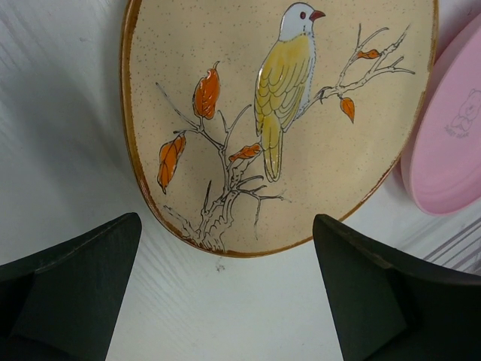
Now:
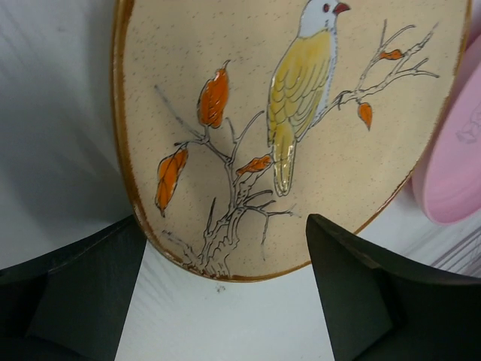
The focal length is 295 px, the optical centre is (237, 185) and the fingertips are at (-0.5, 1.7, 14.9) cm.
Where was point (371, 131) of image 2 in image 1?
[355, 123]
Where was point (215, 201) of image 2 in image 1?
[211, 184]
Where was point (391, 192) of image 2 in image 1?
[377, 180]
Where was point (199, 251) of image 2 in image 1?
[197, 227]
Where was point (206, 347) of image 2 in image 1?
[208, 322]
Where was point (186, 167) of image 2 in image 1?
[184, 152]
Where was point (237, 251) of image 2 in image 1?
[231, 229]
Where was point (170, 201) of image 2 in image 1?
[171, 181]
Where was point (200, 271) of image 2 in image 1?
[197, 244]
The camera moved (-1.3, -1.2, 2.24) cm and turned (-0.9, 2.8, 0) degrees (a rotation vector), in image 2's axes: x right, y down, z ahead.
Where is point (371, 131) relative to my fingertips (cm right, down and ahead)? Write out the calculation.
Same point in image 1: (355, 123)
Lens distortion: small
Corrected for the turn = (355, 123) rotated by (0.9, -2.8, 0) degrees = (339, 119)
Disparity in x = 339 - 371 = -32 px
Pixels from centre = 339 - 237 = 102 px
Depth = (focal length * move right - pixels from centre * move ahead) / disparity = (295 * (-1.3) - 102 * 2.24) / (-32) = (-383.5 - 228.48) / (-32) = -611.98 / (-32) = 19.1 cm
Right of the camera = (x - centre x) * depth / focal length = (371 - 237) * 19.1 / 295 = 8.7 cm
Down from the camera = (y - centre y) * depth / focal length = (131 - 185) * 19.1 / 295 = -3.5 cm
From the fingertips = (right, down, depth) - fingertips = (8.7, -3.5, 19.1) - (-0.5, 1.7, 14.9) = (9.2, -5.2, 4.2) cm
Between the fingers? no
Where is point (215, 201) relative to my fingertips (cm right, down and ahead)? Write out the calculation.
Same point in image 1: (211, 184)
Lens distortion: small
Corrected for the turn = (211, 184) rotated by (0.9, -2.8, 0) degrees = (196, 179)
Disparity in y = 179 - 201 = -22 px
Pixels from centre = 179 - 185 = -6 px
Depth = (focal length * move down - pixels from centre * move ahead) / disparity = (295 * (-1.2) - (-6) * 2.24) / (-22) = (-354 - (-13.44)) / (-22) = -340.56 / (-22) = 15.5 cm
Right of the camera = (x - centre x) * depth / focal length = (215 - 237) * 15.5 / 295 = -1.2 cm
Down from the camera = (y - centre y) * depth / focal length = (201 - 185) * 15.5 / 295 = 0.8 cm
From the fingertips = (right, down, depth) - fingertips = (-1.2, 0.8, 15.5) - (-0.5, 1.7, 14.9) = (-0.7, -0.9, 0.6) cm
Between the fingers? maybe
